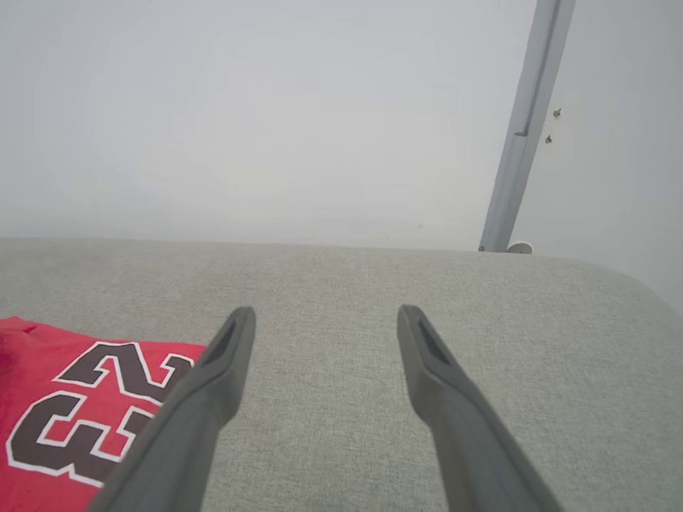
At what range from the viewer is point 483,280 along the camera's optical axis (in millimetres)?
388

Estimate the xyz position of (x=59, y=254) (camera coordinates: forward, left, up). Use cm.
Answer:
(42.8, 36.9, 0.1)

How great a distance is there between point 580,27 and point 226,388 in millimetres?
653

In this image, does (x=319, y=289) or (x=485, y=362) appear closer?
(x=485, y=362)

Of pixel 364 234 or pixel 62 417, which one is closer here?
pixel 62 417

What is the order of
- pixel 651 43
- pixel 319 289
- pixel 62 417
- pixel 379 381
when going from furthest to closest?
1. pixel 651 43
2. pixel 319 289
3. pixel 379 381
4. pixel 62 417

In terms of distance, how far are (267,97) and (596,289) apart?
486 millimetres

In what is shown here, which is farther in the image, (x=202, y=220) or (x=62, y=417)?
(x=202, y=220)

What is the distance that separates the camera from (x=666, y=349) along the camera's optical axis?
315 mm

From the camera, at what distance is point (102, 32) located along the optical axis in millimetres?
456

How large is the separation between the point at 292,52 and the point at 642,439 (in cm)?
54.3

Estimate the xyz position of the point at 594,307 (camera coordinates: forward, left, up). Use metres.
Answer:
(0.361, -0.252, -0.052)

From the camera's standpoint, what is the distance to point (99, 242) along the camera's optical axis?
0.461 metres

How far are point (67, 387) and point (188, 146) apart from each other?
43.3 cm

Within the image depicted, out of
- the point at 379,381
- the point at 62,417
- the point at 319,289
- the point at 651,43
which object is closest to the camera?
the point at 62,417

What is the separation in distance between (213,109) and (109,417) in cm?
45.5

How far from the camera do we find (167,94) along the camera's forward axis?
0.501m

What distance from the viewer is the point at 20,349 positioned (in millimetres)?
221

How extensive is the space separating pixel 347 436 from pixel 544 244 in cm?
58.9

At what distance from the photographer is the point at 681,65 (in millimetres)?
518

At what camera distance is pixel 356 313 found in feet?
1.064

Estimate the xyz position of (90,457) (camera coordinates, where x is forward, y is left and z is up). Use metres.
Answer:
(0.175, 0.134, -0.109)

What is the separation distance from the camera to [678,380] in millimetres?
284
